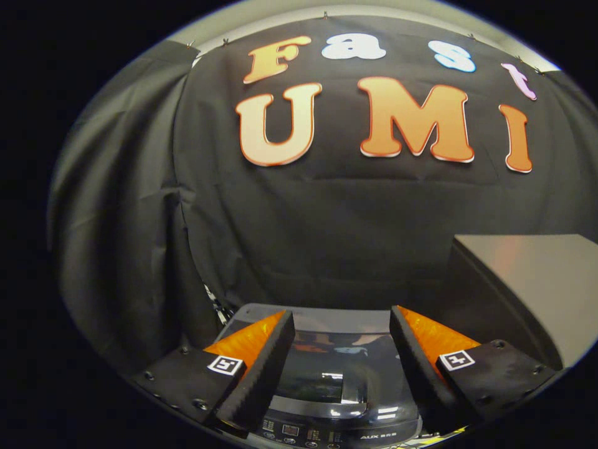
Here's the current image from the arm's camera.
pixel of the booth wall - 342,237
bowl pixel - Bowl not found.
